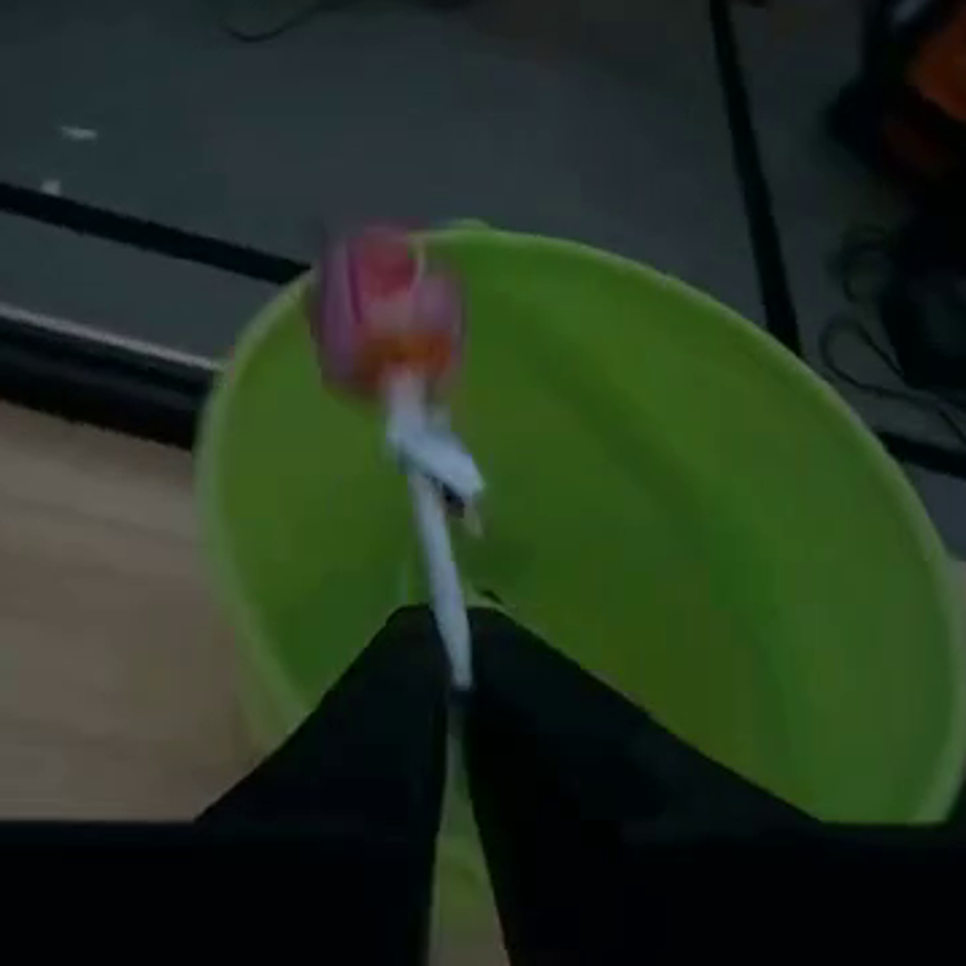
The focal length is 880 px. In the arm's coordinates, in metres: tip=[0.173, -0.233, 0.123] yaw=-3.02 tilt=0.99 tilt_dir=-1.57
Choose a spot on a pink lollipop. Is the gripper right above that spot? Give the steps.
Pink lollipop: pixel (384, 298)
Going straight down, the gripper lands at: (309, 881)
Offset right in the image ≈ -0.014 m (measured in the arm's xy plane; from this camera angle, the point appears right of the landing spot)
Offset up in the image ≈ 0.033 m
Image right, in the arm's axes = (cos(yaw), sin(yaw)) = (cos(-3.02), sin(-3.02)) = (-0.993, -0.121)
Image up, in the arm's axes = (-sin(yaw), cos(yaw)) = (0.121, -0.993)
Move = offset right × image right + offset up × image up = -0.014 × (-0.993, -0.121) + 0.033 × (0.121, -0.993) = (0.018, -0.031) m
Goal = tip + move = (0.173, -0.233) + (0.018, -0.031) = (0.191, -0.264) m
Distance to move = √(0.018² + (-0.031)²) = 0.036 m
Lined up (within 0.02 m)? 0.036 ≥ 0.02, so no
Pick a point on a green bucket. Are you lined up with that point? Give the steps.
Green bucket: pixel (716, 565)
Going straight down, the gripper lands at: (309, 881)
Offset right in the image ≈ 0.090 m
Offset up in the image ≈ 0.065 m
Image right, in the arm's axes = (cos(yaw), sin(yaw)) = (cos(-3.02), sin(-3.02)) = (-0.993, -0.121)
Image up, in the arm's axes = (-sin(yaw), cos(yaw)) = (0.121, -0.993)
Move = offset right × image right + offset up × image up = 0.090 × (-0.993, -0.121) + 0.065 × (0.121, -0.993) = (-0.082, -0.075) m
Goal = tip + move = (0.173, -0.233) + (-0.082, -0.075) = (0.091, -0.308) m
Distance to move = √((-0.082)² + (-0.075)²) = 0.111 m
Lined up (within 0.02 m)? 0.111 ≥ 0.02, so no
